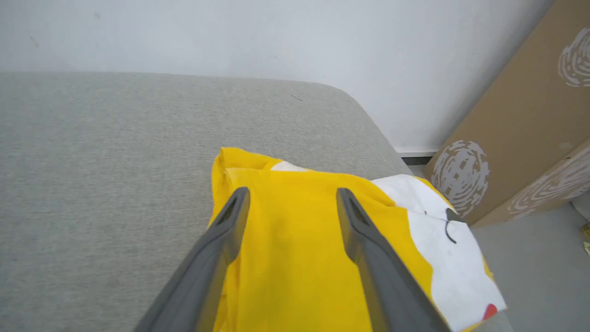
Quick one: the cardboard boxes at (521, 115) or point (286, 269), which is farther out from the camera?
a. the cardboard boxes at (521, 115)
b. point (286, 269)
a
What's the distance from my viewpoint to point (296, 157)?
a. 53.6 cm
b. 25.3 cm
b
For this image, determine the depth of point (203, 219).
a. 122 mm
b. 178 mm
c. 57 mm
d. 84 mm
b
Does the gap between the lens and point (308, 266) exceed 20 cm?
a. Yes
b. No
b
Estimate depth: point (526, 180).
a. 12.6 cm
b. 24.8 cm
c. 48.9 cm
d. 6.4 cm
c
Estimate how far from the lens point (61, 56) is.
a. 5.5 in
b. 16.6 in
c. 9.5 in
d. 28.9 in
b
